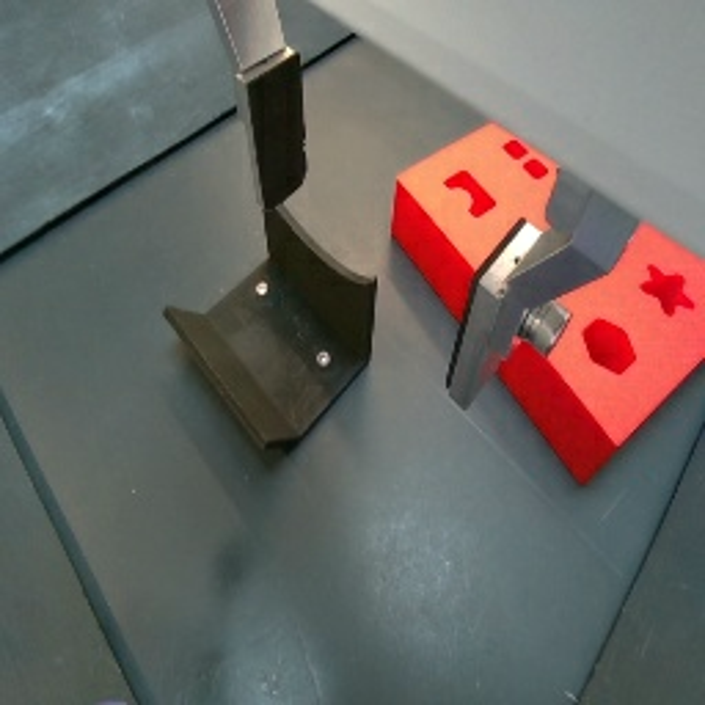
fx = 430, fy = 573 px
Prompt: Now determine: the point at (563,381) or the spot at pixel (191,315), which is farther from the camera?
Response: spot at pixel (191,315)

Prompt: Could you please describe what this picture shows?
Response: A robot gripper's two fingers reach over a dark grey surface holding a black angled bracket and a red block with shaped holes, including a star and a hexagon.

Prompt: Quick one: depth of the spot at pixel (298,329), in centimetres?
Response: 35.2

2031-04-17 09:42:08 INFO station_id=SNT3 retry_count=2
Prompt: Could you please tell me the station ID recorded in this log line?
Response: The station ID is SNT3.

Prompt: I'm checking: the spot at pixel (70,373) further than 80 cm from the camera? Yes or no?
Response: No.

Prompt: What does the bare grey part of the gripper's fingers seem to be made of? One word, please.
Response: Metal

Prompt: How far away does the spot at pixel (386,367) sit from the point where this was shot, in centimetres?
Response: 34.6

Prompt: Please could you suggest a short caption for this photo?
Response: Gripper above a workspace

